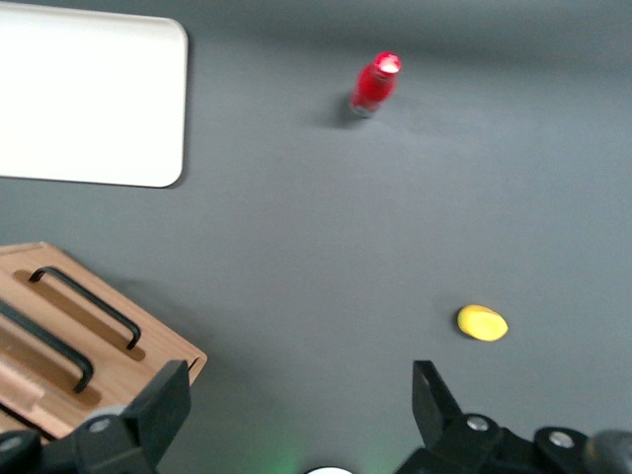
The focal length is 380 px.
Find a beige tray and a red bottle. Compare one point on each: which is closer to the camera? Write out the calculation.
Beige tray: pixel (90, 99), depth ≈ 62.2 cm
Red bottle: pixel (375, 83), depth ≈ 49.9 cm
Compare the depths: 49.9 < 62.2
Answer: red bottle
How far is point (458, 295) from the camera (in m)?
0.683
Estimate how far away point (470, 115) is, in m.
0.650
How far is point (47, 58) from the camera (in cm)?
61.3
